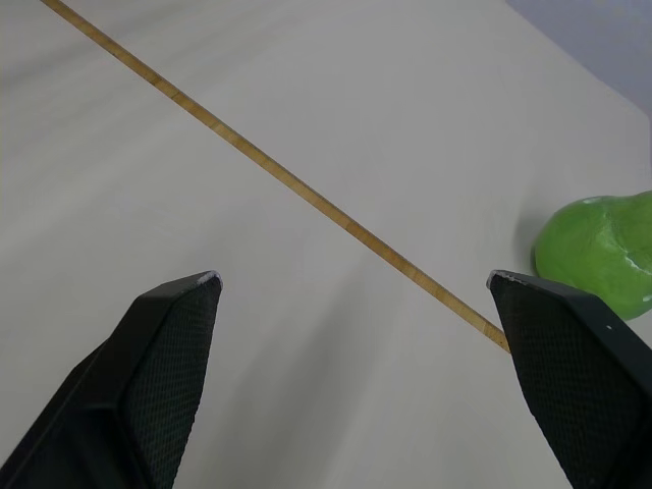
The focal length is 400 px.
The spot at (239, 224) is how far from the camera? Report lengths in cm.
20.2
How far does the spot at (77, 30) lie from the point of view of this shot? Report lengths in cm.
22.5
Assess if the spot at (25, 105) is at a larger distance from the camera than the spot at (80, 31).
no
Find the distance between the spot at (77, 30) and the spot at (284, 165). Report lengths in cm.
14.2
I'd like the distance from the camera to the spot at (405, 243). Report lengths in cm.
23.1
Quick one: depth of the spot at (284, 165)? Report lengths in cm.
22.9
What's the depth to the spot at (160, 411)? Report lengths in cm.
6.5
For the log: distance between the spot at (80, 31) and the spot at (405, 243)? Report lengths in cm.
22.3
